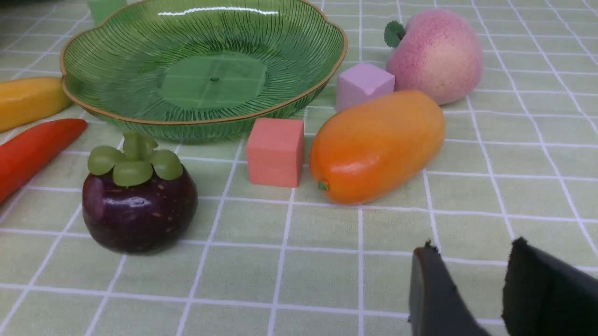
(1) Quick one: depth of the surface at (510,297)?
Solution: 10.8 cm
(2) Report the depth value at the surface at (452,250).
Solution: 25.9 cm
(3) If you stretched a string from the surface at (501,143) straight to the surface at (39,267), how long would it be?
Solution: 33.2 cm
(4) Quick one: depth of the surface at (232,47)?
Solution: 45.1 cm
